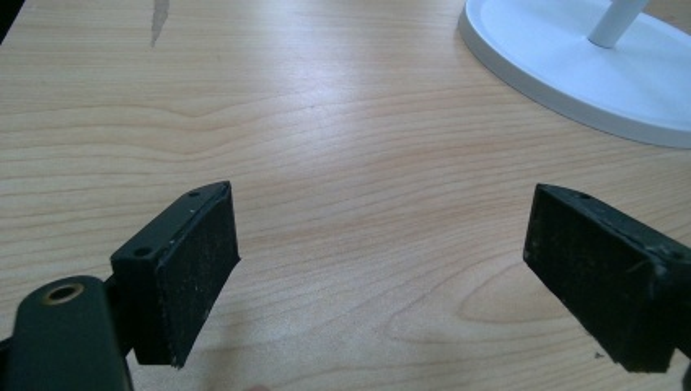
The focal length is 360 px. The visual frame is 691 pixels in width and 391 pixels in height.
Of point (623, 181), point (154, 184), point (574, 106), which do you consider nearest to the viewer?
point (154, 184)

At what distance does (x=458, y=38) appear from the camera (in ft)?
0.85

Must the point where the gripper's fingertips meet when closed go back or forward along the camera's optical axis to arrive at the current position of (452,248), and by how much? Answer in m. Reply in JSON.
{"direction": "forward", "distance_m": 0.027}

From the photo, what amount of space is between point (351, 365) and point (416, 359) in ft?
0.07

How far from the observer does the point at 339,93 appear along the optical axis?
0.19 m

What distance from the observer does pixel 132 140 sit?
0.498ft

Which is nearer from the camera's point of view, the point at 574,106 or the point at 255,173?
the point at 255,173

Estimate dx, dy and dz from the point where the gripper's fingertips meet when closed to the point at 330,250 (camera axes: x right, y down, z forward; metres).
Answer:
(-0.016, 0.018, 0.020)

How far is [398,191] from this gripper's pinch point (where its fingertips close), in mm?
45

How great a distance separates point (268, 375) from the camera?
0.10 metres

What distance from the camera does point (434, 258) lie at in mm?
135

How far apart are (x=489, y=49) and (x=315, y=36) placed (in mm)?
115

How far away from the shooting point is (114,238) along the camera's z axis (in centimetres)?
12.2

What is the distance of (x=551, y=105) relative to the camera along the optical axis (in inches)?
8.33

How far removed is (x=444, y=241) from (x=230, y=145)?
0.330ft

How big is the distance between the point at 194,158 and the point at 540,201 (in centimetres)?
13.0

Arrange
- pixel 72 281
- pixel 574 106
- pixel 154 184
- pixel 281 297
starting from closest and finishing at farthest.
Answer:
pixel 72 281
pixel 281 297
pixel 154 184
pixel 574 106

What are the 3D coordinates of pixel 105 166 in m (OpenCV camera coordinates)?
(-0.097, -0.012, 0.141)

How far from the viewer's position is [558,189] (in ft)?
0.29

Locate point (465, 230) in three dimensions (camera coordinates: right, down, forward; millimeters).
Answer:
(49, 14, 145)

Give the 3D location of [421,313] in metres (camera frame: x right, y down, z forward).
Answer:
(0.026, 0.040, 0.120)

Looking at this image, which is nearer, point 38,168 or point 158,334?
point 158,334

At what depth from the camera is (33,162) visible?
0.14 m

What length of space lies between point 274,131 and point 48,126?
96 mm

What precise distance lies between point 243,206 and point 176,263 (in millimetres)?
71

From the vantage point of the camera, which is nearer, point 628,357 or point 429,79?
point 628,357

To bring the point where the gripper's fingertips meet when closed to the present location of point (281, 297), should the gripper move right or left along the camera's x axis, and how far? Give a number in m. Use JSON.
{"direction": "left", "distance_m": 0.031}
